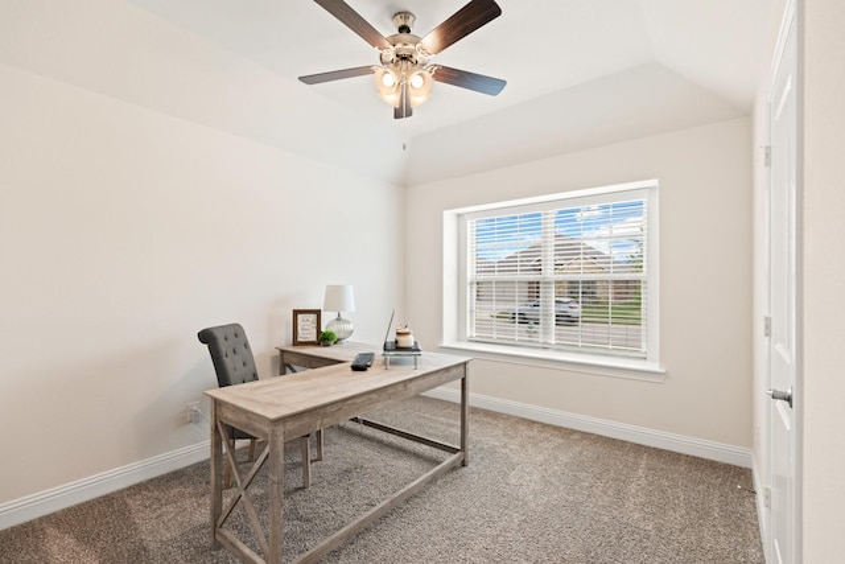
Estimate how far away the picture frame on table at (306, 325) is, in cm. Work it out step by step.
Edge pixels: (306, 309), (306, 345)
Real size ≈ 32.3 cm
Size in pixels = 345 - 309 = 36 px
Focal length ≈ 390 px
Depth = focal length * real size / size in pixels = 390 * 32.3 / 36 = 349.9 cm
